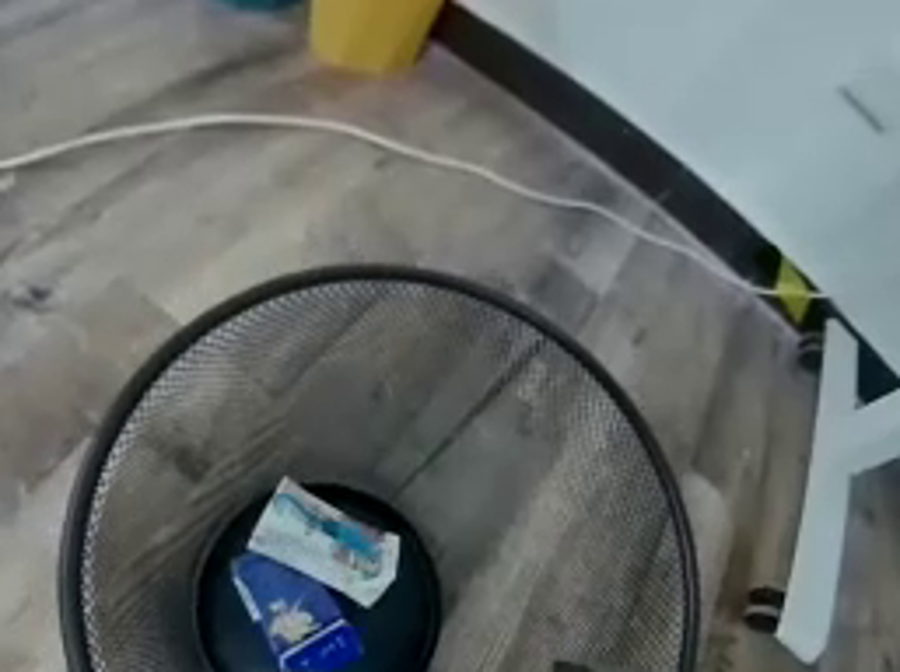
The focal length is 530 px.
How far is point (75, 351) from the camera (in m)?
0.438
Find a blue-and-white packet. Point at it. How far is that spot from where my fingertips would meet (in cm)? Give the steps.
Where the fingertips would meet: at (477, 655), depth: about 11.0 cm
Blue-and-white packet: at (323, 561), depth: about 39.2 cm
Ahead = object depth - fingertip depth = 39.2 - 11.0 = 28.2 cm
Right of the fingertips: about -9.7 cm
Down from the fingertips: about 6.2 cm
Distance = sqrt(ahead^2 + right^2 + down^2) = sqrt(28.2^2 + (-9.7)^2 + 6.2^2) = 30.5 cm
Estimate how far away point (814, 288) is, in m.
0.795
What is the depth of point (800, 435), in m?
0.755
